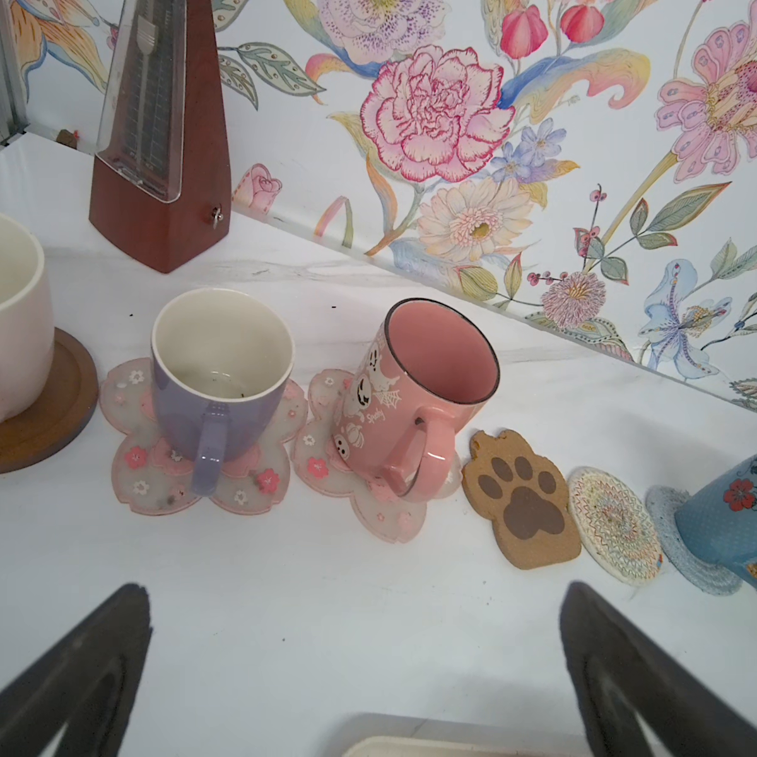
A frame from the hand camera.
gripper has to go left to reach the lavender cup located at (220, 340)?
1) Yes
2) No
1
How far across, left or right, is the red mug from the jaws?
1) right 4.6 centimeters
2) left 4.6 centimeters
1
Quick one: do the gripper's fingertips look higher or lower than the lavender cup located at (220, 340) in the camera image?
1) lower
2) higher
1
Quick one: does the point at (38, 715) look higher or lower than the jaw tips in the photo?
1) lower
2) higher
1
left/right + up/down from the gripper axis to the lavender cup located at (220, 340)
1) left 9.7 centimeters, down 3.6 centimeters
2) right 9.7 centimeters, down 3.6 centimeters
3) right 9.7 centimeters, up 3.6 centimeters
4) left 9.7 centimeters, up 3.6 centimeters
1
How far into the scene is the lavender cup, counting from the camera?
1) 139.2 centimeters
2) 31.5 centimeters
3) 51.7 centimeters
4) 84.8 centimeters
2
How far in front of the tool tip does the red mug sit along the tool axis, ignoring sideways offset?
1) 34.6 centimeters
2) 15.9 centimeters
2
